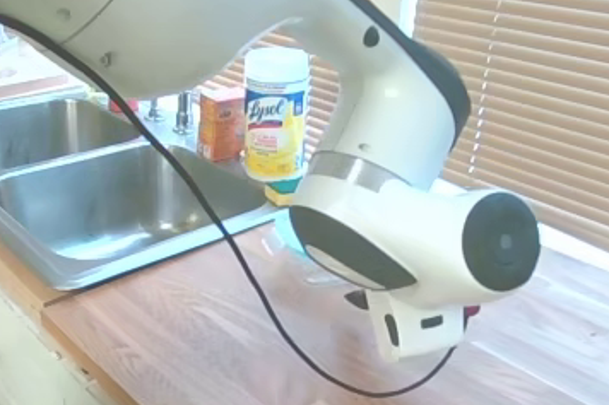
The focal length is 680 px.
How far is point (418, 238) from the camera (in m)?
0.472
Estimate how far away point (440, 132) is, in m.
0.506
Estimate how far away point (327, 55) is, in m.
0.489
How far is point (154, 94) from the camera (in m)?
0.373
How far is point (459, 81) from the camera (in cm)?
50.9
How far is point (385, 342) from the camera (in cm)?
67.4
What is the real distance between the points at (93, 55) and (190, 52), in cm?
4.9
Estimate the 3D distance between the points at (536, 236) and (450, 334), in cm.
15.9
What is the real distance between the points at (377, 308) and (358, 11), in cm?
31.9
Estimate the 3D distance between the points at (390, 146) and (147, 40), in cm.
21.8
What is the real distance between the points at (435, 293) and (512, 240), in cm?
7.3
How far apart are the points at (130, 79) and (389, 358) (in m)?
0.417
